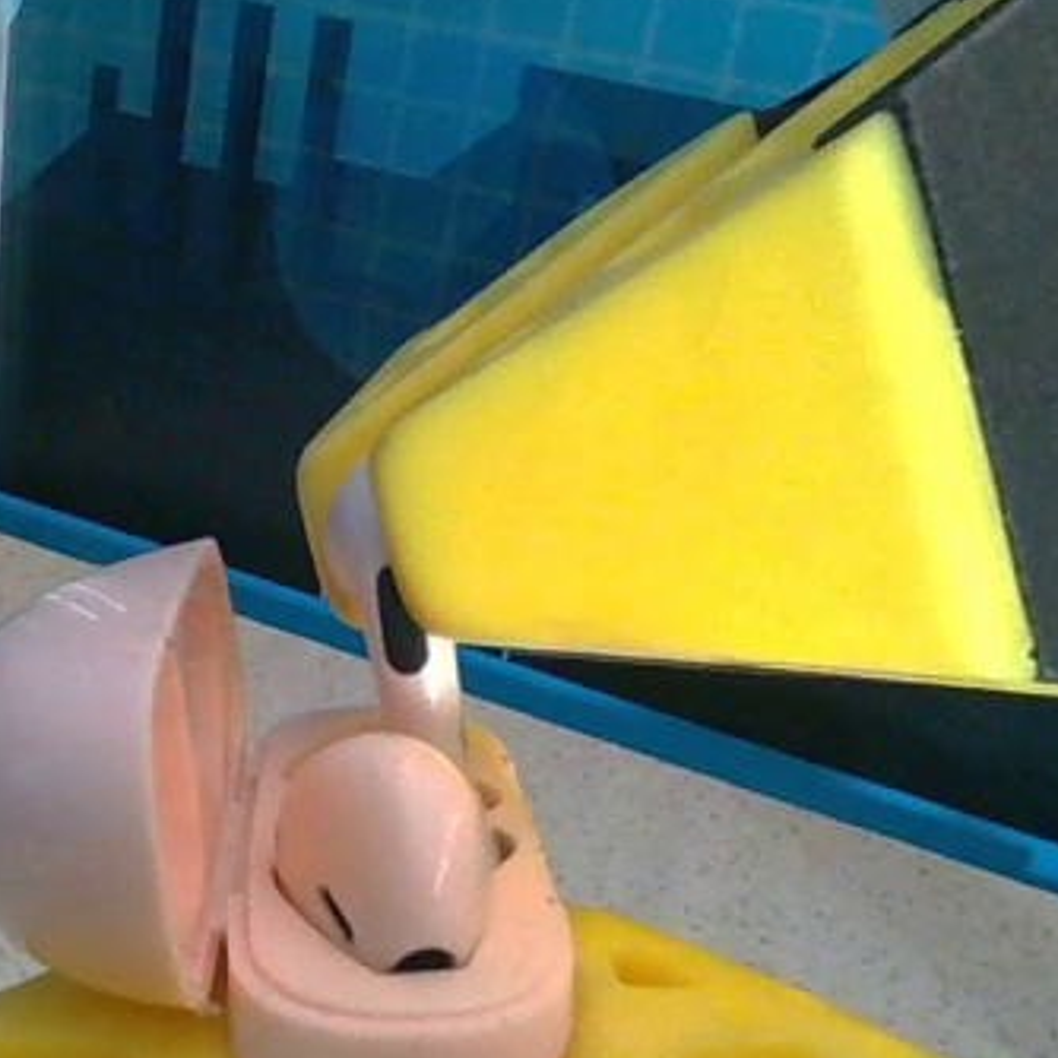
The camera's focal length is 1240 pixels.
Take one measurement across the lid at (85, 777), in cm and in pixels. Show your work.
Real size ≈ 2.5 cm
Opposite edges: (62, 969), (111, 570)
Apparent size = √((111 - 62)² + (969 - 570)²) = 402 px
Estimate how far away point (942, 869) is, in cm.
54.8
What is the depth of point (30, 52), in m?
0.663
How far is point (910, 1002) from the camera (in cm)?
46.4
